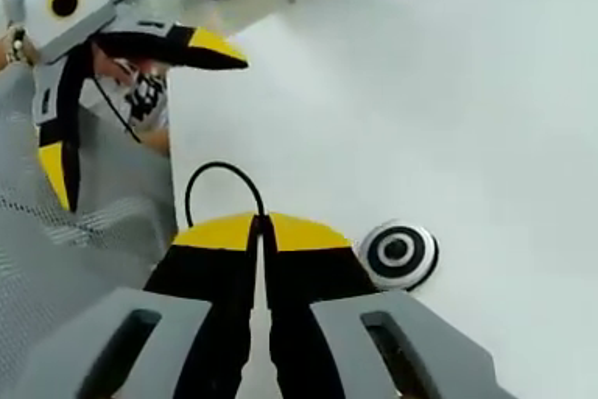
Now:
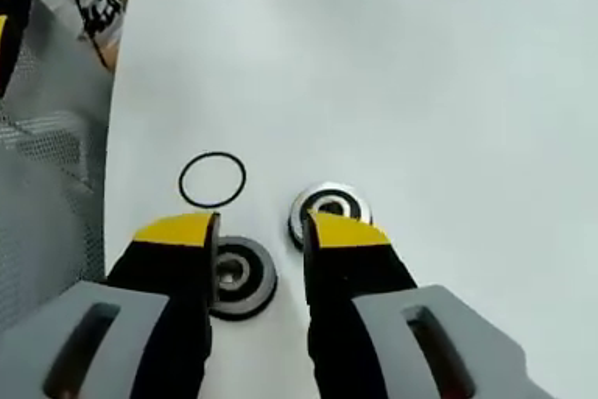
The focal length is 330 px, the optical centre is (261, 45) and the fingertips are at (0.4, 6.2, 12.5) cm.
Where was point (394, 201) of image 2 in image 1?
[454, 227]
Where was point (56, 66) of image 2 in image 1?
[112, 162]
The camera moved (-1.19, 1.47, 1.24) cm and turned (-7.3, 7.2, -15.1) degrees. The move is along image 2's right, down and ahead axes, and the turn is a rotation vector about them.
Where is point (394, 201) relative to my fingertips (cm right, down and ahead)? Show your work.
Same point in image 1: (454, 227)
Lens distortion: too large to triangulate
Depth by eye ≈ 16.4 cm
Right of the camera ≈ 7.7 cm
Down from the camera ≈ 9.0 cm
From the fingertips = (right, down, depth) - fingertips = (7.7, 9.0, 16.4) - (0.4, 6.2, 12.5) = (7.3, 2.8, 3.9) cm
Between the fingers? no
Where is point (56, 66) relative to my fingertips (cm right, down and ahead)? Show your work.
Same point in image 1: (112, 162)
Lens distortion: too large to triangulate
Depth by eye ≈ 25.3 cm
Right of the camera ≈ -18.3 cm
Down from the camera ≈ 1.9 cm
From the fingertips = (right, down, depth) - fingertips = (-18.3, 1.9, 25.3) - (0.4, 6.2, 12.5) = (-18.7, -4.3, 12.8) cm
Between the fingers? no
